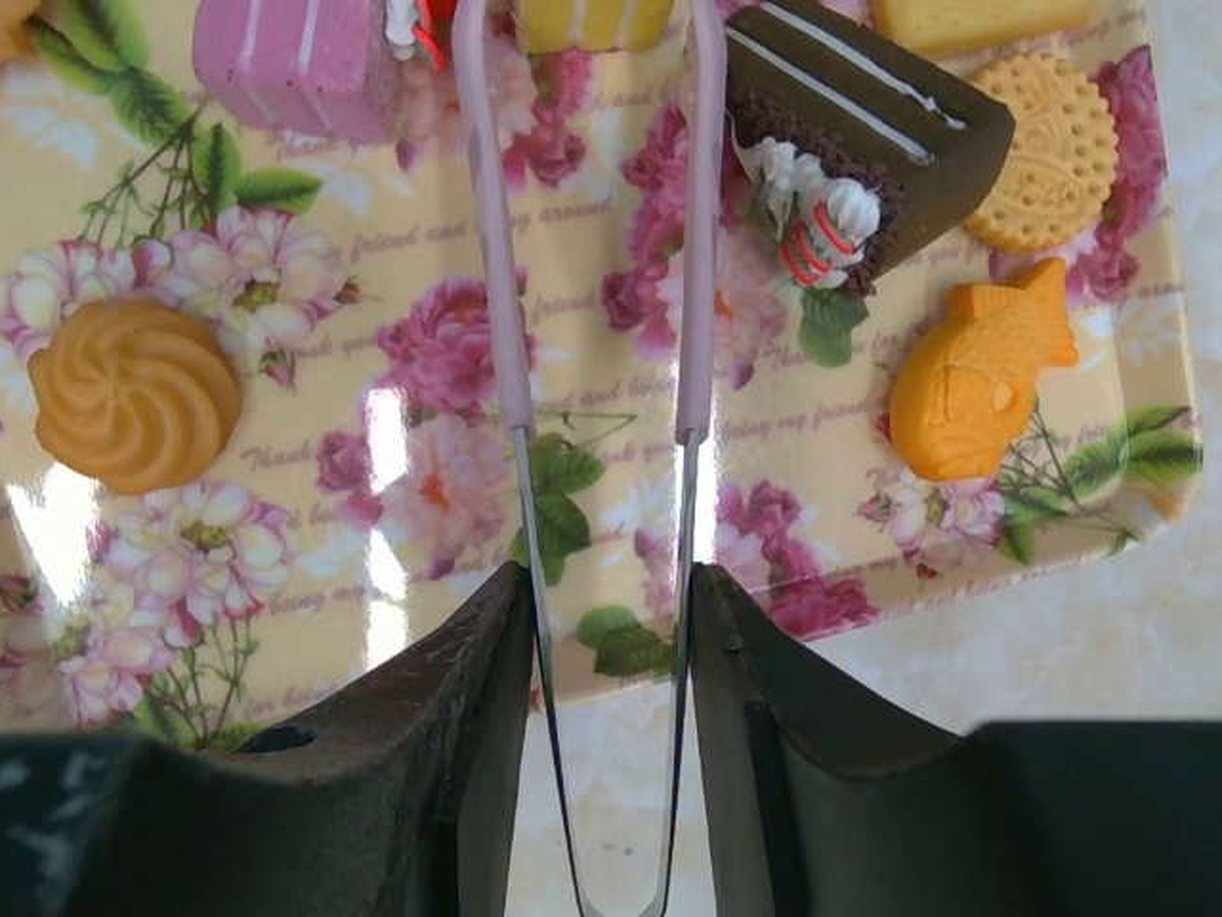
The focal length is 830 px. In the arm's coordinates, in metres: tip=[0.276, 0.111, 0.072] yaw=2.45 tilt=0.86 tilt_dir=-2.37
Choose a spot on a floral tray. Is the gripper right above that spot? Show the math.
Floral tray: at (44, 190)
Spot straight below the gripper: (591, 543)
Offset right in the picture ~ -0.120 m
Offset up in the picture ~ 0.079 m
Picture right, in the arm's axes = (cos(yaw), sin(yaw)) = (cos(2.45), sin(2.45)) = (-0.770, 0.638)
Picture up, in the arm's axes = (-sin(yaw), cos(yaw)) = (-0.638, -0.770)
Move = offset right * picture right + offset up * picture up = -0.120 * (-0.770, 0.638) + 0.079 * (-0.638, -0.770) = (0.042, -0.137) m
Target = tip + move = (0.276, 0.111) + (0.042, -0.137) = (0.318, -0.026) m
Distance to move = sqrt(0.042**2 + (-0.137)**2) = 0.143 m
Lined up (within 0.02 m)? 0.143 >= 0.02, so no
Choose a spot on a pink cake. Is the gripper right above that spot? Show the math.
Pink cake: at (291, 56)
Spot straight below the gripper: (591, 543)
Offset right in the picture ~ -0.060 m
Offset up in the picture ~ 0.096 m
Picture right, in the arm's axes = (cos(yaw), sin(yaw)) = (cos(2.45), sin(2.45)) = (-0.770, 0.638)
Picture up, in the arm's axes = (-sin(yaw), cos(yaw)) = (-0.638, -0.770)
Move = offset right * picture right + offset up * picture up = -0.060 * (-0.770, 0.638) + 0.096 * (-0.638, -0.770) = (-0.015, -0.112) m
Target = tip + move = (0.276, 0.111) + (-0.015, -0.112) = (0.261, -0.001) m
Distance to move = sqrt((-0.015)**2 + (-0.112)**2) = 0.113 m
Lined up (within 0.02 m)? 0.113 >= 0.02, so no
